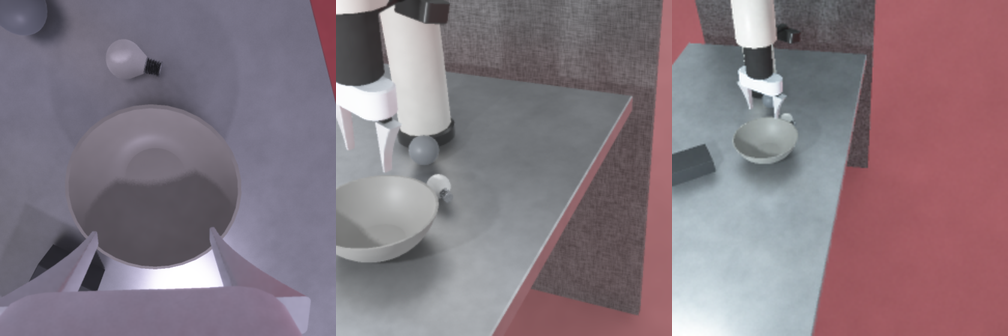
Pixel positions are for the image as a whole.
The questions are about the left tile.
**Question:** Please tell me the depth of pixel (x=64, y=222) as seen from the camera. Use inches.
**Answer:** 11.4

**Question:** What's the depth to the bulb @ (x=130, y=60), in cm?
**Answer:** 21.3

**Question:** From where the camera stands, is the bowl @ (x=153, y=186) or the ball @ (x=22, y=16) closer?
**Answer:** ball

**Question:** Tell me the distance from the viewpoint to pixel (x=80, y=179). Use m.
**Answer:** 0.237

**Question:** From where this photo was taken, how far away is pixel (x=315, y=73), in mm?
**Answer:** 242

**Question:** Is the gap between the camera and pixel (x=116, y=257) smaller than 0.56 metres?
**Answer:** yes

